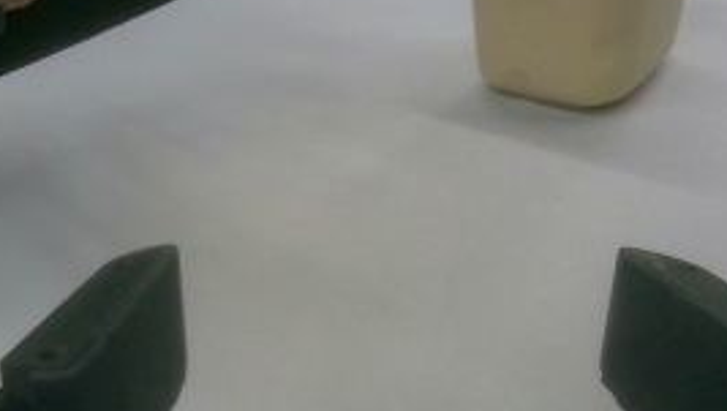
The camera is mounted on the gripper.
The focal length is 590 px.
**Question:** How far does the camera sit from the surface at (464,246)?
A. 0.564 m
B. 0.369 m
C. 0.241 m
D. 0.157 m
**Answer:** C. 0.241 m

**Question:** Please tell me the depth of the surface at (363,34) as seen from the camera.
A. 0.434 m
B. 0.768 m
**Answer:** A. 0.434 m

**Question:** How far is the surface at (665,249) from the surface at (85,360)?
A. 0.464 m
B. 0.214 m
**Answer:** B. 0.214 m

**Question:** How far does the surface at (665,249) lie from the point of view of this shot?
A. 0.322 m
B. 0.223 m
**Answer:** B. 0.223 m

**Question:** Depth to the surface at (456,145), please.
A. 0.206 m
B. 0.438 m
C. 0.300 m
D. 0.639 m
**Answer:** C. 0.300 m

